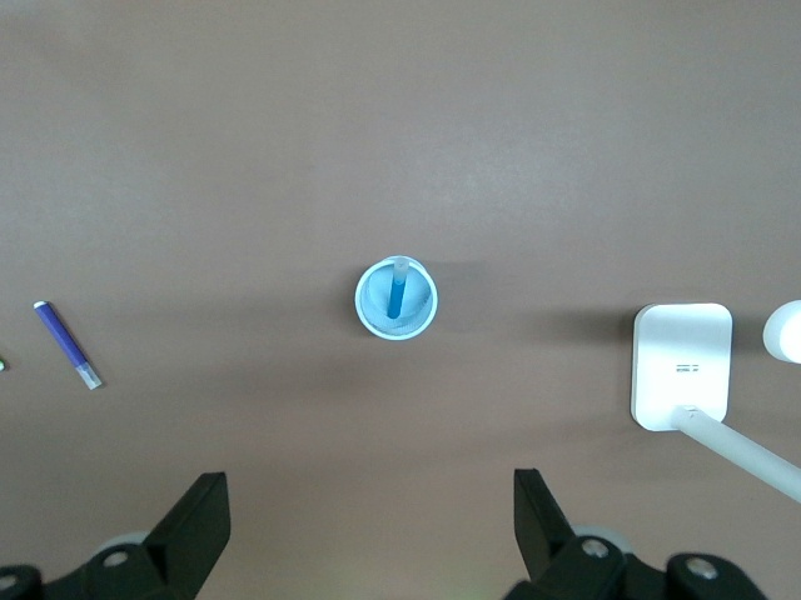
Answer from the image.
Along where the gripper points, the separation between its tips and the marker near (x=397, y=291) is 17in.
